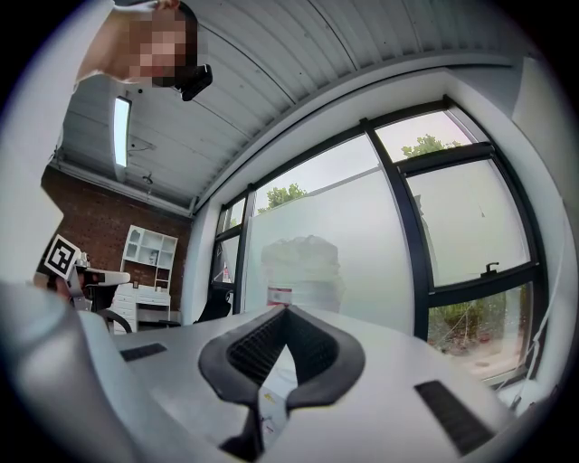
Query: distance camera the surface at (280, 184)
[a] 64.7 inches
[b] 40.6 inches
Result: [a]
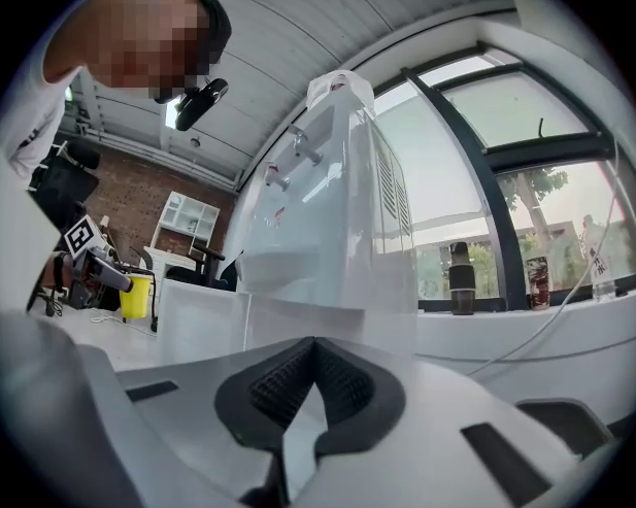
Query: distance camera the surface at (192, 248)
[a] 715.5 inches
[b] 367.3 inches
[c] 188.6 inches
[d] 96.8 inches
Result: [d]
